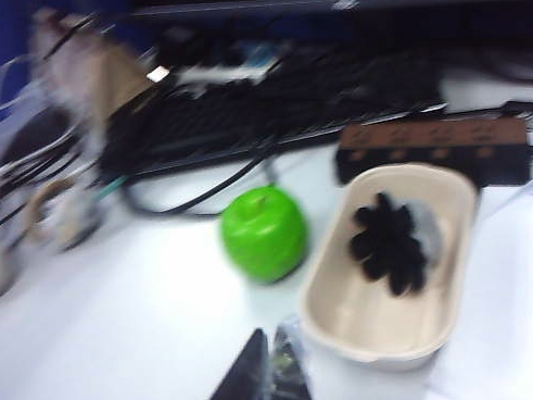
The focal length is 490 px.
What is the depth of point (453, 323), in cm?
32.7
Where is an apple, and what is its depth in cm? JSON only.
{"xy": [263, 226], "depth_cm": 41.2}
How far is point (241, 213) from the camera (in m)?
0.429
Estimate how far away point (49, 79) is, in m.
0.739
